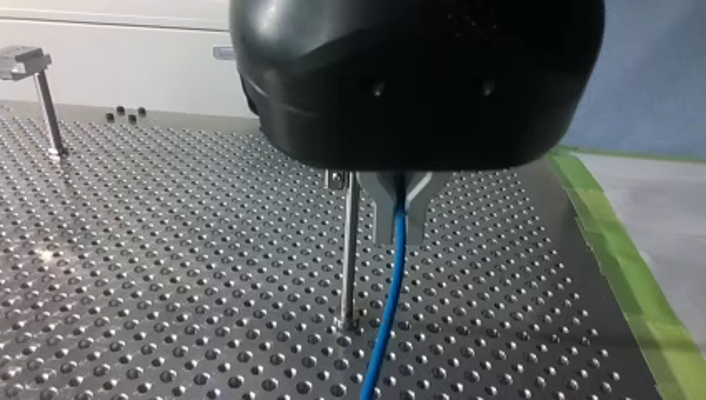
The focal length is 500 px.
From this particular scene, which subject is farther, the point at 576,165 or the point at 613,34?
the point at 613,34

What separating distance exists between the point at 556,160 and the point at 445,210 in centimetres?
21.5

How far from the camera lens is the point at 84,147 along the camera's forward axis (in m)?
0.583

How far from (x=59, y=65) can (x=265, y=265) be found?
0.997 metres

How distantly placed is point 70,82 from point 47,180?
0.753m

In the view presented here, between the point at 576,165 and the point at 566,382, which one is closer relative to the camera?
the point at 566,382

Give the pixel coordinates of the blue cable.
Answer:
[387,317]

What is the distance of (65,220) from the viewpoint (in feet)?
1.452

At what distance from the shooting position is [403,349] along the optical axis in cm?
33.3

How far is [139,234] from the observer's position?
42.9 cm

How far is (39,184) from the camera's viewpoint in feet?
1.632

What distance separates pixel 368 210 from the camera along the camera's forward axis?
19.10 inches

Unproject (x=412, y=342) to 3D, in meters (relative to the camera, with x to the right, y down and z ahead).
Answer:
(0.035, 0.083, 0.333)

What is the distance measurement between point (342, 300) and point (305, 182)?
222 mm

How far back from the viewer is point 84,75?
1123mm

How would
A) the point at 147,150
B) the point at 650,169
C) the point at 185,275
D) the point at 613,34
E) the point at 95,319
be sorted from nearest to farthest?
the point at 95,319 < the point at 185,275 < the point at 147,150 < the point at 650,169 < the point at 613,34

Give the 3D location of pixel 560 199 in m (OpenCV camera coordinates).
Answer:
(0.211, -0.018, 0.532)

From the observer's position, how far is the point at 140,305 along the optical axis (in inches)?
13.99
